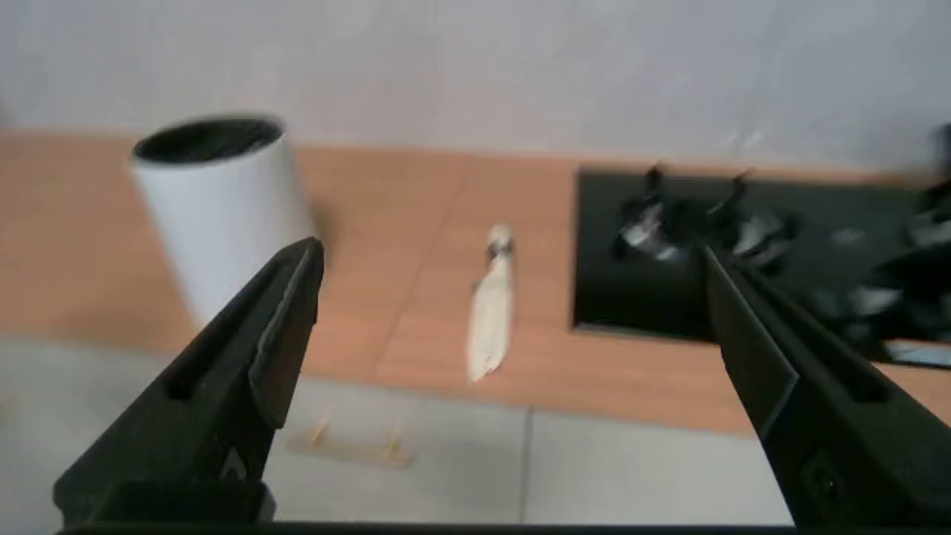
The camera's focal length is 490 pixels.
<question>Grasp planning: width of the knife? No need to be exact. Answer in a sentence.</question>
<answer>The knife is approximately 44 millimetres in width.</answer>
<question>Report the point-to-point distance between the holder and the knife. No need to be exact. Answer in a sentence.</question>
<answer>The holder and the knife are 274 millimetres apart.</answer>
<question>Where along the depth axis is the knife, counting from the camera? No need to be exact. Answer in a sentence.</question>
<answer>The z-distance from the camera to the knife is 508 millimetres.</answer>
